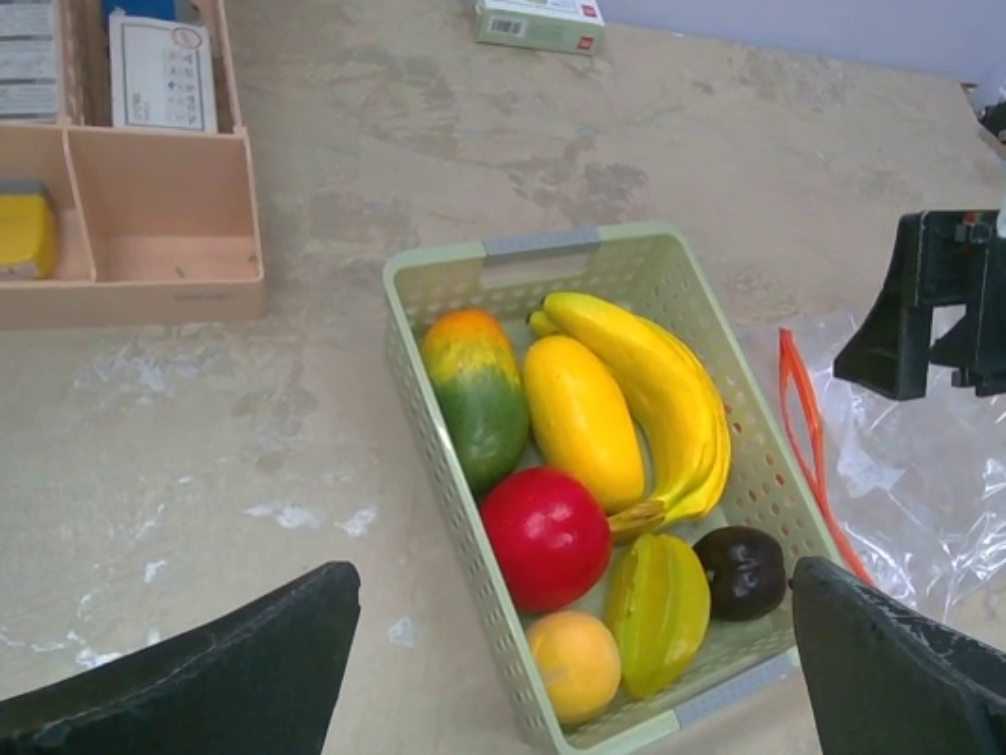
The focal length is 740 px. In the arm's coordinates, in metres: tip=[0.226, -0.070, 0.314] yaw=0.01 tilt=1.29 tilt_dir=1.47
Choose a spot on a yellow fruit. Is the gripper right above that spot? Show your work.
Yellow fruit: pixel (576, 655)
Where the gripper would land: (393, 713)
Gap right in the image ~ 0.084 m
Gap up in the image ~ 0.027 m
Image right, in the arm's axes = (cos(yaw), sin(yaw)) = (cos(0.01), sin(0.01)) = (1.000, 0.010)
Image up, in the arm's axes = (-sin(yaw), cos(yaw)) = (-0.010, 1.000)
Move = gap right * image right + gap up * image up = 0.084 * (1.000, 0.010) + 0.027 * (-0.010, 1.000) = (0.084, 0.028) m
Goal = tip + move = (0.226, -0.070) + (0.084, 0.028) = (0.310, -0.042) m
Distance to move = sqrt(0.084**2 + 0.028**2) = 0.089 m
Lined up (within 0.02 m)? 0.089 >= 0.02, so no
